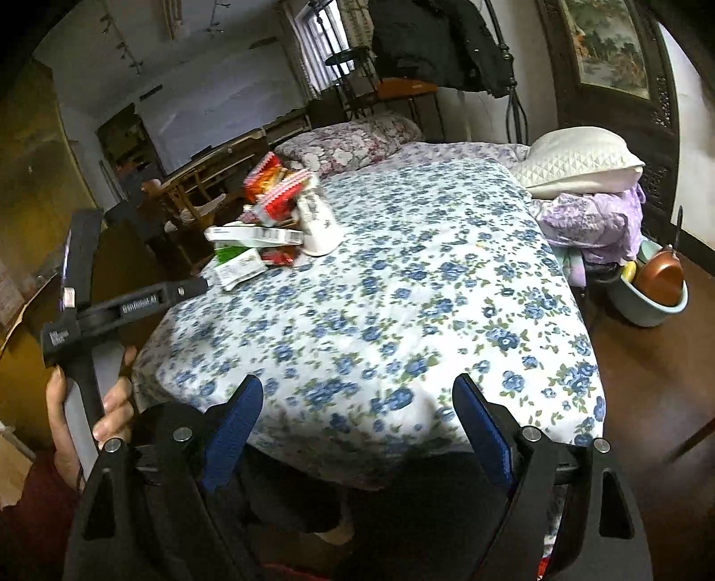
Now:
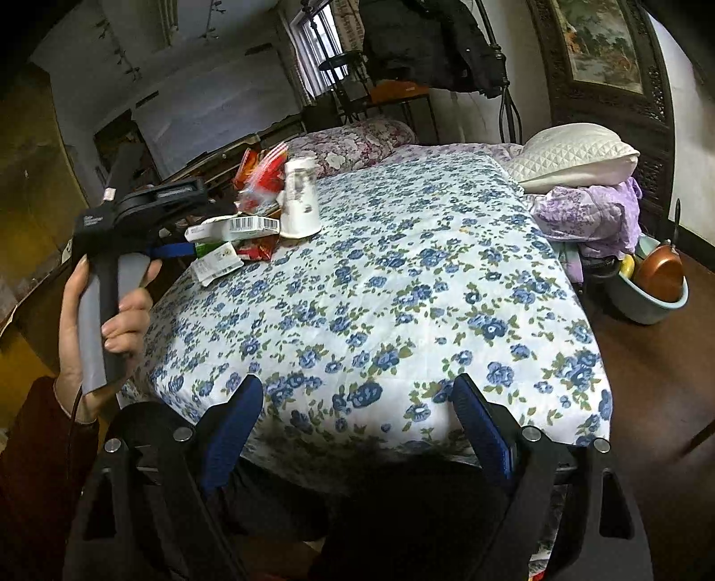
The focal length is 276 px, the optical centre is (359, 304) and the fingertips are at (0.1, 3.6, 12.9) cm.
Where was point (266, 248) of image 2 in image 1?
[288, 254]
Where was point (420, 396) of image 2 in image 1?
[447, 400]
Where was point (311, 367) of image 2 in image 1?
[348, 374]
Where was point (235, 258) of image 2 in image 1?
[259, 263]
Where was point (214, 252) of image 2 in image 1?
[238, 258]
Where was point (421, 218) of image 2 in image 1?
[439, 230]
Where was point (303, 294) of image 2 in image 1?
[332, 302]
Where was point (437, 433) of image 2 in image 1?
[460, 431]
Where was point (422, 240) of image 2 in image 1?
[442, 253]
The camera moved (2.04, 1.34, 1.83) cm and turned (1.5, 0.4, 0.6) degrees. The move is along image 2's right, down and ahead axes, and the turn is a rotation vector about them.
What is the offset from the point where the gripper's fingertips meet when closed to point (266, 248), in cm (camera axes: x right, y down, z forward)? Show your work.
In image 1: (288, 254)
Lens distortion: too large to triangulate
Depth by eye ≈ 28.5 cm
Right of the camera ≈ -10.2 cm
Down from the camera ≈ -6.1 cm
Offset = (right, down, depth) - fingertips = (-10.2, -6.1, 28.5) - (0.1, 3.6, 12.9) = (-10.3, -9.7, 15.6) cm
Would closing now pinch that exact spot? no
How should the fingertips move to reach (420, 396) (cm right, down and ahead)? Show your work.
In image 1: (447, 400)
Lens distortion: too large to triangulate
Depth by eye ≈ 12.7 cm
Right of the camera ≈ 3.0 cm
Down from the camera ≈ 4.5 cm
Offset = (right, down, depth) - fingertips = (3.0, 4.5, 12.7) - (0.1, 3.6, 12.9) = (2.9, 0.9, -0.2) cm
Would closing now pinch that exact spot? maybe
